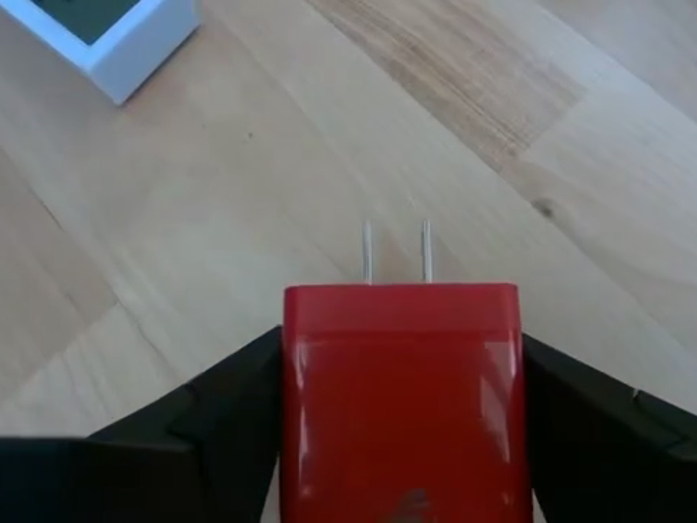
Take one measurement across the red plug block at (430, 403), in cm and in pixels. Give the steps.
Physical size ≈ 4.3 cm
Endpoints: (283, 403), (523, 403)
Size in the image = 523 − 283 = 240 px
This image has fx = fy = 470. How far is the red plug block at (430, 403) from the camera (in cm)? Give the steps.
Depth = focal length × physical size / size in the image = 470 × 4.3 / 240 = 8.4 cm
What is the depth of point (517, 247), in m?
0.113
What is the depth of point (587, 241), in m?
0.112
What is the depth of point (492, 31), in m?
0.127
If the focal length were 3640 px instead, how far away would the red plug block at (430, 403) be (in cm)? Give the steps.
Depth = focal length × physical size / size in the image = 3640 × 4.3 / 240 = 65.2 cm
